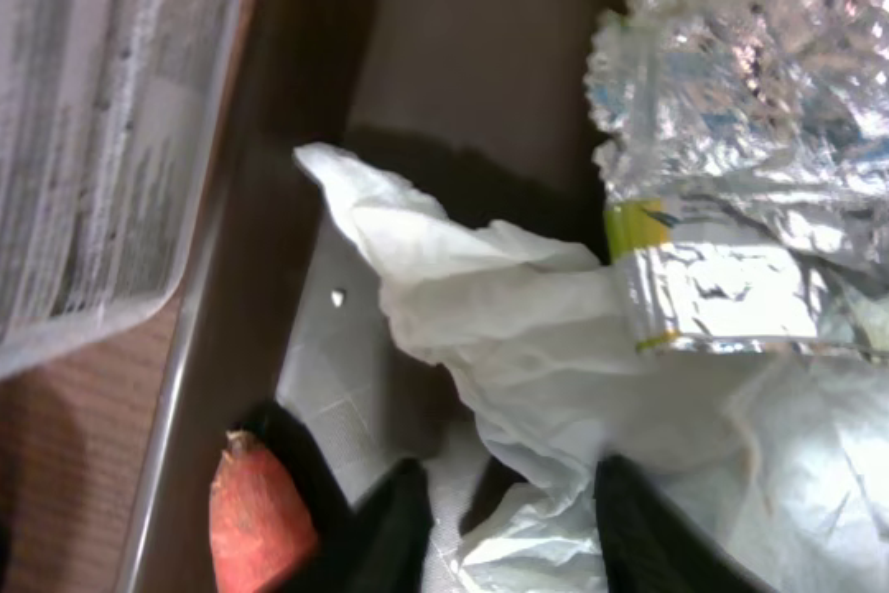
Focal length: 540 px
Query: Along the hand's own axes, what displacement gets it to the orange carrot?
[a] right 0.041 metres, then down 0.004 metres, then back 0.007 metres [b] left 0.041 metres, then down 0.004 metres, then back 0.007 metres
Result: b
